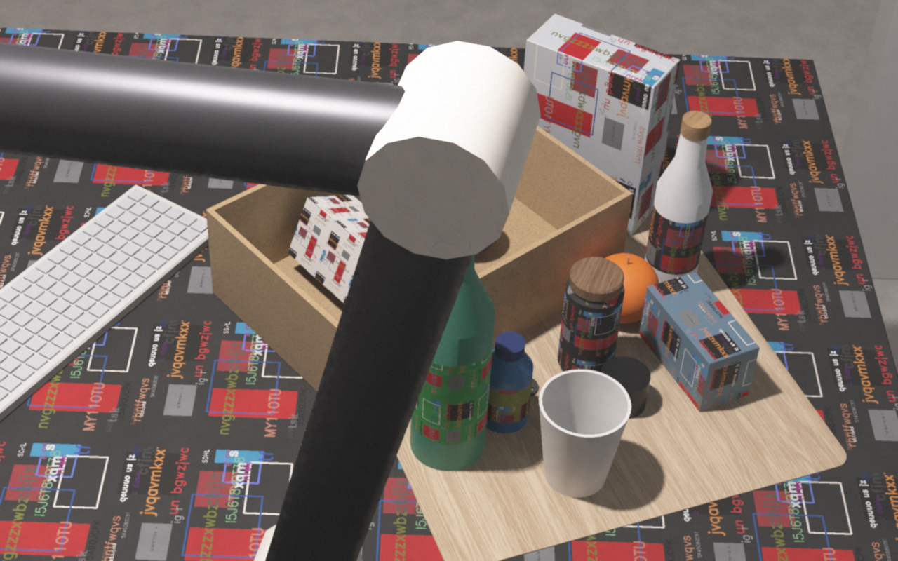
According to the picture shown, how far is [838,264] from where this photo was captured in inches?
72.75

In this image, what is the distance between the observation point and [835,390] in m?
1.699

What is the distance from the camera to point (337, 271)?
5.664ft

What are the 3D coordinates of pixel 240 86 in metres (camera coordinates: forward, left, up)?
(0.978, 0.127, 0.119)

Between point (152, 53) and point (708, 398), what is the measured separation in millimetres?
902

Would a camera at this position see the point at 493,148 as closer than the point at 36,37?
Yes

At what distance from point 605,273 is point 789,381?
0.812ft

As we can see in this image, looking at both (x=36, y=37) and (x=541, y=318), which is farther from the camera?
(x=36, y=37)

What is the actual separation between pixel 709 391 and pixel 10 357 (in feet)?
2.390

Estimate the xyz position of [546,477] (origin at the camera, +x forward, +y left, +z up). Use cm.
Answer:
(158.6, -9.7, -19.6)

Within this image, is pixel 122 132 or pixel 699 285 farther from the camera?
pixel 699 285

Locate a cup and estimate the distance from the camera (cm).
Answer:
[584, 414], 158.9 cm

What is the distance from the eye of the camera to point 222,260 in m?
1.714

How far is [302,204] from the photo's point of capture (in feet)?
5.845

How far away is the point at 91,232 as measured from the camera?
1813mm

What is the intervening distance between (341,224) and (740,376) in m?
0.453

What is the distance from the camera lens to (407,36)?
3730 mm

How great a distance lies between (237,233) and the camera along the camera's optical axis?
1.664m
